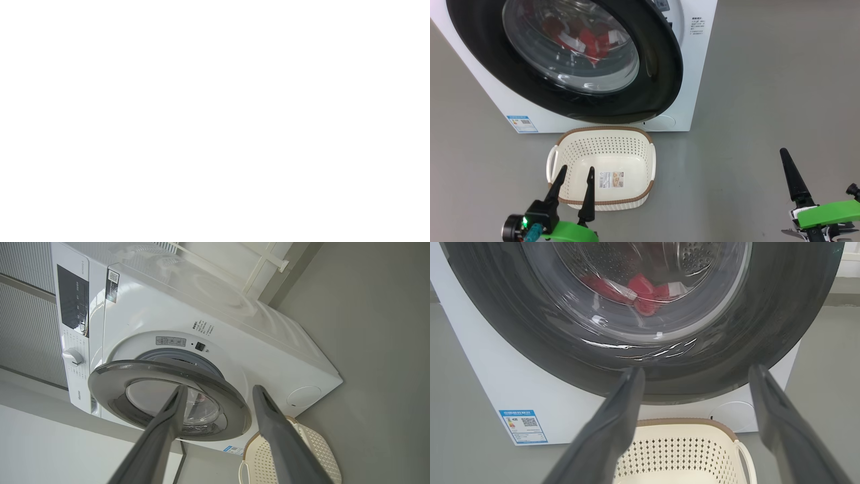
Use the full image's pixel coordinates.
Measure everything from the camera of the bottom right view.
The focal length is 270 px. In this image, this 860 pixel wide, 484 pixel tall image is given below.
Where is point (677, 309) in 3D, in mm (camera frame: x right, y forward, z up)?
(61, 476, 98)

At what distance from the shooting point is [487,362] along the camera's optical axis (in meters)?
0.53

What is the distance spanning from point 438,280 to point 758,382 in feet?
1.67

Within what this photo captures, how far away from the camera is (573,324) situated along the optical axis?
448 mm

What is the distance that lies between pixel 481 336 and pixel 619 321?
0.750 feet

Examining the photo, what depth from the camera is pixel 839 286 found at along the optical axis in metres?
1.25

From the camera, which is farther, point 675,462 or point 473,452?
point 473,452

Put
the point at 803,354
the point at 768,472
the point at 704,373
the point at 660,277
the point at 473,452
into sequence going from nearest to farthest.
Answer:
1. the point at 704,373
2. the point at 660,277
3. the point at 768,472
4. the point at 473,452
5. the point at 803,354

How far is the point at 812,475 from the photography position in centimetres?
5.6

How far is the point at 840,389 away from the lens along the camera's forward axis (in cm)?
74.8

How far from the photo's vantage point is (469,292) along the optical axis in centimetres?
41.0

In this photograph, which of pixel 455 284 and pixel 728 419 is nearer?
pixel 455 284

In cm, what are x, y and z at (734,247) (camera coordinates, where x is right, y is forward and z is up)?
(13.7, 38.1, 17.8)

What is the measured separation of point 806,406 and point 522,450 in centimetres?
76.4

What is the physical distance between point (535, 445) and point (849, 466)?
0.75 m

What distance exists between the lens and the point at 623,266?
1.618 ft

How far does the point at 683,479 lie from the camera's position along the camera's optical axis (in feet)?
1.91

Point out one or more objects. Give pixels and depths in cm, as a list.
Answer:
- clothes [642,290]: 51.0 cm
